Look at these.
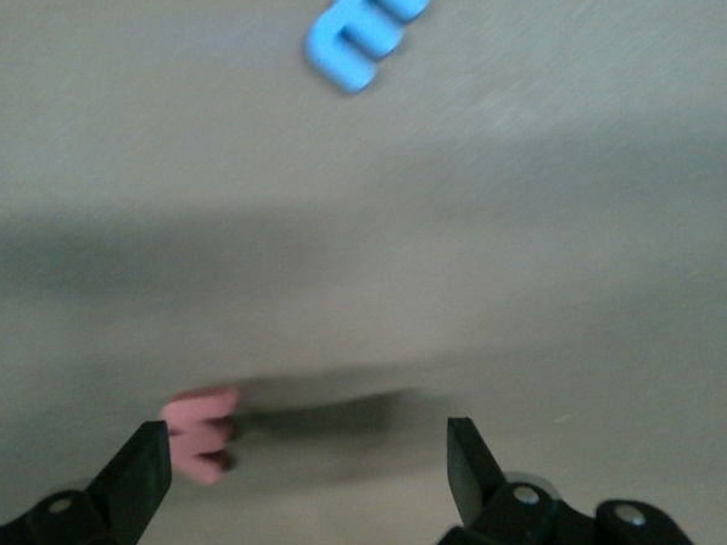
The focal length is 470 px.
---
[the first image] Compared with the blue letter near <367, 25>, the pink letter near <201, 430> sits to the left in the photo.
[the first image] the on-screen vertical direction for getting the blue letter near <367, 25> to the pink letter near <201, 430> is down
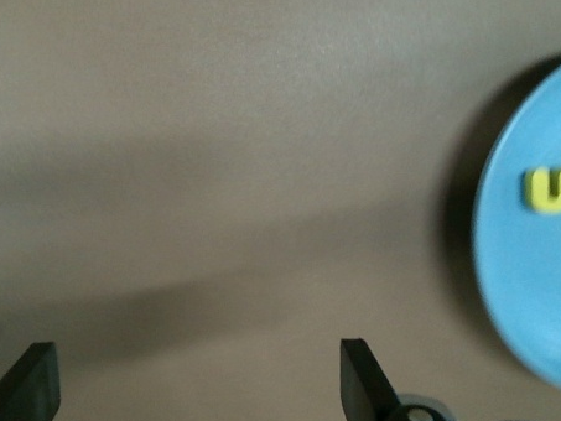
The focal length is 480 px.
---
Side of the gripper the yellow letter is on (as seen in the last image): right
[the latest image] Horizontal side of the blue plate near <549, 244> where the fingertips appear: left
